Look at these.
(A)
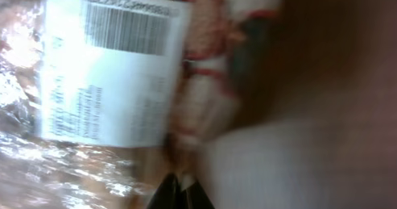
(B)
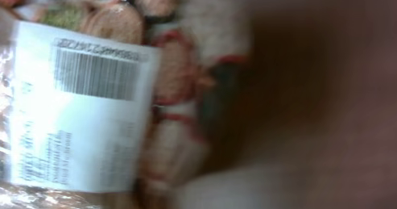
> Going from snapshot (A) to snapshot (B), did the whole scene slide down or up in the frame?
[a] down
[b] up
[a]
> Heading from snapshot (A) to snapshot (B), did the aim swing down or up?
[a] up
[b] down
[a]
